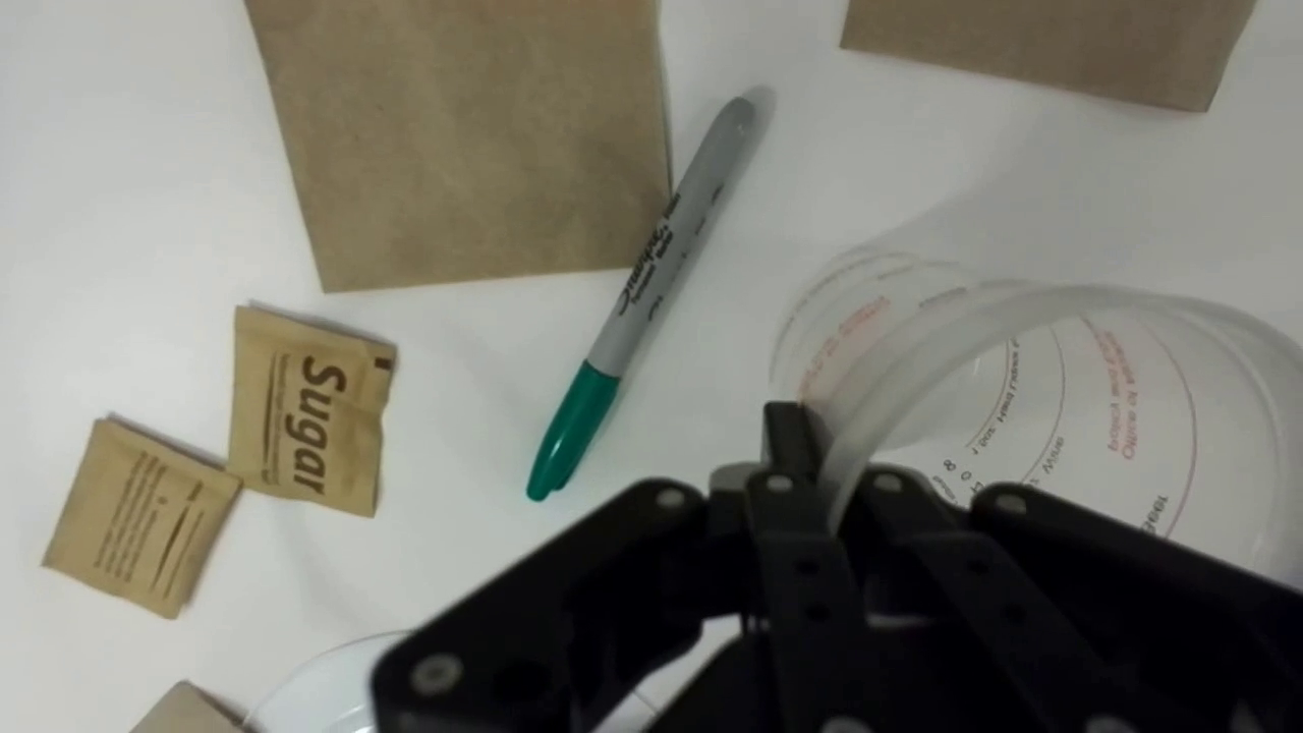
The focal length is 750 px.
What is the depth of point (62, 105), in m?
0.207
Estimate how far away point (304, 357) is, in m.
0.226
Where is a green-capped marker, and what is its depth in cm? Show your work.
Position in the image: (653, 274)
Edge pixels: (534, 501), (753, 96)
Apparent size = √((753 − 534)² + (501 − 96)²) = 460 px
Real size ≈ 13.7 cm
Distance = focal length × real size / apparent size = 750 × 13.7 / 460 = 22.3 cm
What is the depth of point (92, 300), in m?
0.225
